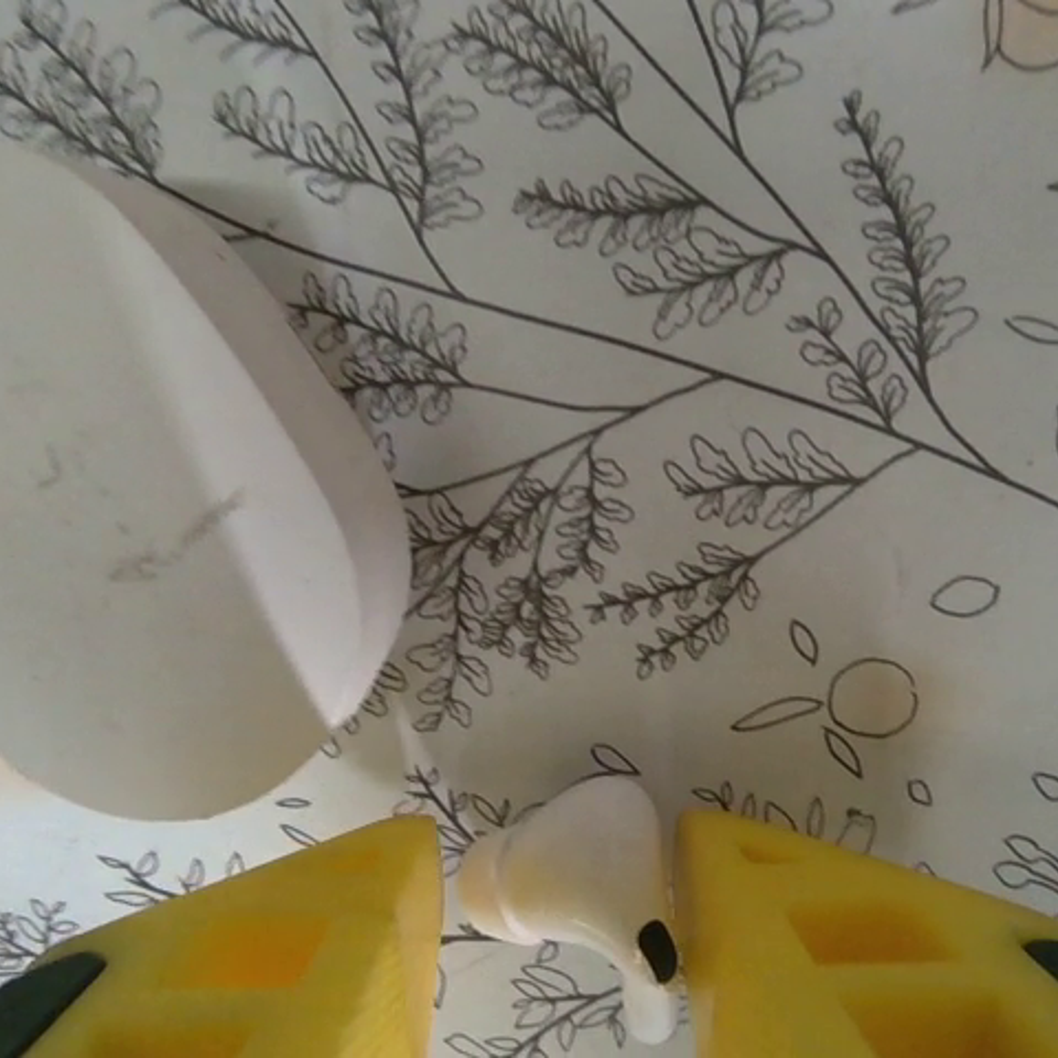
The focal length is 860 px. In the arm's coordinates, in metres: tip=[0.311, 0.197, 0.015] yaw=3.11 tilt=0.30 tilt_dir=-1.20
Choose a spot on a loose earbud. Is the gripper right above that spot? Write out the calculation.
Loose earbud: at (576, 867)
Going straight down, the gripper lands at: (559, 856)
Error right in the image: about 0.003 m
Error up in the image: about 0.003 m
Image right, in the arm's axes = (cos(yaw), sin(yaw)) = (cos(3.11), sin(3.11)) = (-1.000, 0.032)
Image up, in the arm's axes = (-sin(yaw), cos(yaw)) = (-0.032, -1.000)
Move = error right * image right + error up * image up = 0.003 * (-1.000, 0.032) + 0.003 * (-0.032, -1.000) = (-0.003, -0.003) m
Target = tip + move = (0.311, 0.197) + (-0.003, -0.003) = (0.308, 0.194) m
Length of the move = sqrt((-0.003)^2 + (-0.003)^2) = 0.004 m
Lined up (within 0.02 m)? 0.004 < 0.02, so yes
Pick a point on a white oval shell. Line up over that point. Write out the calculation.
White oval shell: at (100, 488)
Going straight down, the gripper lands at: (559, 856)
Error right in the image: about -0.030 m
Error up in the image: about 0.043 m
Image right, in the arm's axes = (cos(yaw), sin(yaw)) = (cos(3.11), sin(3.11)) = (-1.000, 0.032)
Image up, in the arm's axes = (-sin(yaw), cos(yaw)) = (-0.032, -1.000)
Move = error right * image right + error up * image up = -0.030 * (-1.000, 0.032) + 0.043 * (-0.032, -1.000) = (0.029, -0.044) m
Target = tip + move = (0.311, 0.197) + (0.029, -0.044) = (0.340, 0.153) m
Length of the move = sqrt(0.029^2 + (-0.044)^2) = 0.053 m
Lined up to begin with (within 0.02 m)? 0.053 >= 0.02, so no
